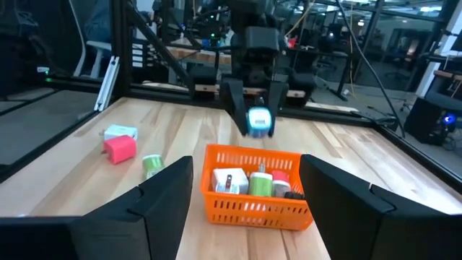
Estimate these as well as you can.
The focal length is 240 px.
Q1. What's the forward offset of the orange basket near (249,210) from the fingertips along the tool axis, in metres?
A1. Around 0.129 metres forward.

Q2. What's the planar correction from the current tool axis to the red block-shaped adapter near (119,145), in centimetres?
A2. Go 18.4 centimetres left and 10.0 centimetres down.

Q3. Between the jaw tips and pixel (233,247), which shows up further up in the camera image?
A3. In the camera image, the jaw tips appear further up.

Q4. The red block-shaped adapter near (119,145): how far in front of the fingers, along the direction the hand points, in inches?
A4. Approximately 9.4 inches.

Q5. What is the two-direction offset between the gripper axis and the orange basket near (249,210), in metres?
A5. It's 0.012 metres right and 0.133 metres down.

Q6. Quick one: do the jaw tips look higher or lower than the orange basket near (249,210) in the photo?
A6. The jaw tips are higher in the photo.

